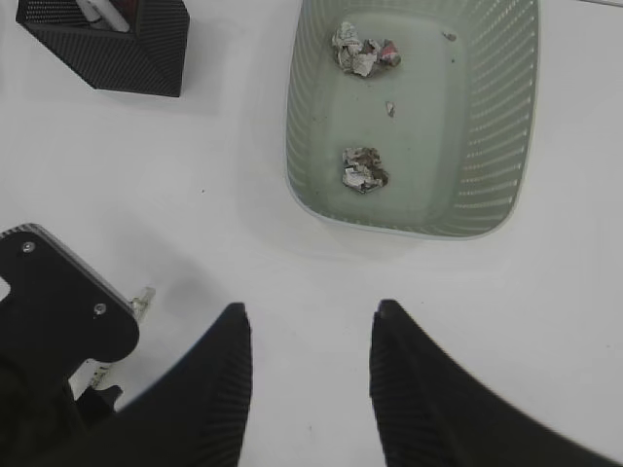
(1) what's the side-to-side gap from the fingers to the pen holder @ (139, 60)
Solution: Something like 110 millimeters to the left.
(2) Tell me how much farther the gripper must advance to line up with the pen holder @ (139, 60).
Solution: It's 243 millimeters.
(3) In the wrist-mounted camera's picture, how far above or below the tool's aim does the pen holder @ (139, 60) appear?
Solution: That's 34 millimeters up, gripper frame.
